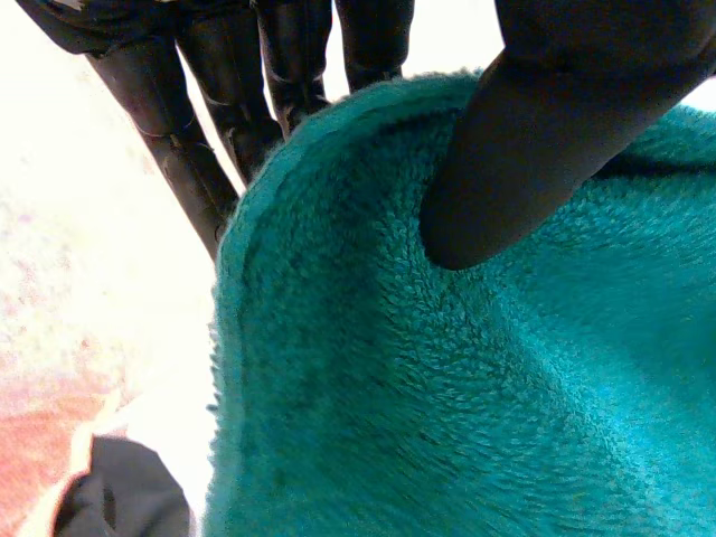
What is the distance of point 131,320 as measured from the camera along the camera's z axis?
1.895 ft

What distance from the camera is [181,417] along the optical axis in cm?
47.4

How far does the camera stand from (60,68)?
0.52 m

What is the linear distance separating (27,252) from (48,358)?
130mm

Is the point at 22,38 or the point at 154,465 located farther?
the point at 22,38

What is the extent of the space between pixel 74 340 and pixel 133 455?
0.929 feet

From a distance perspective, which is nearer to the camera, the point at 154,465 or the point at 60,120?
the point at 154,465

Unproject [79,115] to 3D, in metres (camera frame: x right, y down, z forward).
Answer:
(-0.341, -0.191, 0.531)

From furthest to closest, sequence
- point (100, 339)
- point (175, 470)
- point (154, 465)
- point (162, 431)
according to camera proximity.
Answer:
point (100, 339), point (162, 431), point (175, 470), point (154, 465)

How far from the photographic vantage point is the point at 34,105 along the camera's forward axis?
50.6 centimetres

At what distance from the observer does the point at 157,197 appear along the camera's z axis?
23.05 inches

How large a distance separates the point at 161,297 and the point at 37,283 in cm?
14.0

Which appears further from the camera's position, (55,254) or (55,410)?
(55,254)

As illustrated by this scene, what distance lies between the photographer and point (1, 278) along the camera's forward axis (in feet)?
1.64

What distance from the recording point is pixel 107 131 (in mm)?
549

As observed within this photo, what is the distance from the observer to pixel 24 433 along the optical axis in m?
0.34

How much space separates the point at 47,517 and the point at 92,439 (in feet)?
0.45

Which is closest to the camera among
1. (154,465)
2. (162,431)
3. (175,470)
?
(154,465)

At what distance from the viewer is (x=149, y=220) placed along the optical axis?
0.58 m

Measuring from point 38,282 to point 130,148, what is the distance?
19.8 cm

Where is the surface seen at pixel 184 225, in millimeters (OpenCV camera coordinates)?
(-243, -65, 608)

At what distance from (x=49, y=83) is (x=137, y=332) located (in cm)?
31.9

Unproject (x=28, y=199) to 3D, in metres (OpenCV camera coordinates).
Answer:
(-0.387, -0.085, 0.509)
